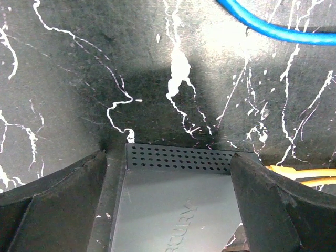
- lateral correction for the switch near (x=173, y=199): 4 mm to the right
